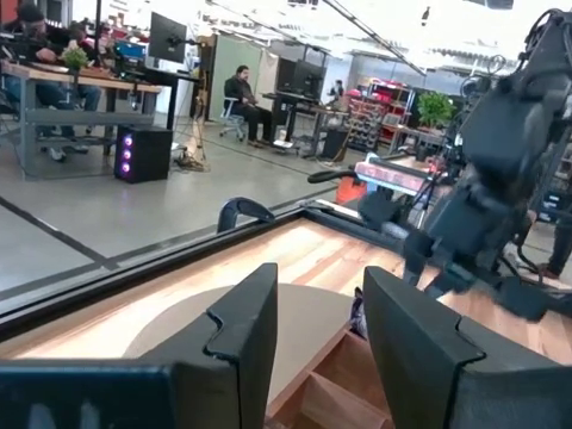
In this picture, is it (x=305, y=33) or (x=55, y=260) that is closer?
(x=55, y=260)

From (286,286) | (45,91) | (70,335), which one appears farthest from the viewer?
(45,91)

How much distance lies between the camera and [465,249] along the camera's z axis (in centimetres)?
34.2

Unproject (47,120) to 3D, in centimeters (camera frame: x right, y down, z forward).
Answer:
(-194.7, -76.2, 316.8)

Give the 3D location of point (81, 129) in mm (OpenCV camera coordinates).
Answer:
(-2023, -843, 3849)

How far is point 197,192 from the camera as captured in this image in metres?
3.764

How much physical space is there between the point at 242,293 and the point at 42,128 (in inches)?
161.40

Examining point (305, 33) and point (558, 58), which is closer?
point (558, 58)

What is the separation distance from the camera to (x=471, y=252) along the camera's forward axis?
13.43 inches

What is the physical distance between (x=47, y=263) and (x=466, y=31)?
5192 millimetres

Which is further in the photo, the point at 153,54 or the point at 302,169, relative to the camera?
the point at 302,169

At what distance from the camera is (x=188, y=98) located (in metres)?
4.761

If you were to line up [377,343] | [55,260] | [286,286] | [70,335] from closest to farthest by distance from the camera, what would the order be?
[377,343] < [70,335] < [286,286] < [55,260]

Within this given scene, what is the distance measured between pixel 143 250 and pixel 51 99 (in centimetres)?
185.3

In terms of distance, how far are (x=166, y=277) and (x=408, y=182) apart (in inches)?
71.30

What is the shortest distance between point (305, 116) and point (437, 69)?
6.085 feet

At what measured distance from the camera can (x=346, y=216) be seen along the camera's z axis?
89.9 centimetres

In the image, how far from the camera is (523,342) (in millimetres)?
527

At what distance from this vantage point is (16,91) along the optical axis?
3.233m

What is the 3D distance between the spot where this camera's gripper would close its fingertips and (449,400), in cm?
5.0

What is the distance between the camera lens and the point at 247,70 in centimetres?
526.3

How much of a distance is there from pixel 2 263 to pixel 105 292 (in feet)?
6.687

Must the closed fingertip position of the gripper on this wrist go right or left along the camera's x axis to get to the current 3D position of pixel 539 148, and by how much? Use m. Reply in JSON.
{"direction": "right", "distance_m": 0.207}

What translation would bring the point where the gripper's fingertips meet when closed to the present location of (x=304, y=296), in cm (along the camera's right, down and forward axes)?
(1.3, 9.0, 40.9)

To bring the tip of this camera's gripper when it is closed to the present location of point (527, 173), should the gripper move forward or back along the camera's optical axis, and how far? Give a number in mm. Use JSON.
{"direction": "forward", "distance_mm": 210}

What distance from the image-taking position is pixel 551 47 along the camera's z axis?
40.8cm

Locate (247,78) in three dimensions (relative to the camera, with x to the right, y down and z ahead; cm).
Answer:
(-52.6, -186.3, 529.5)
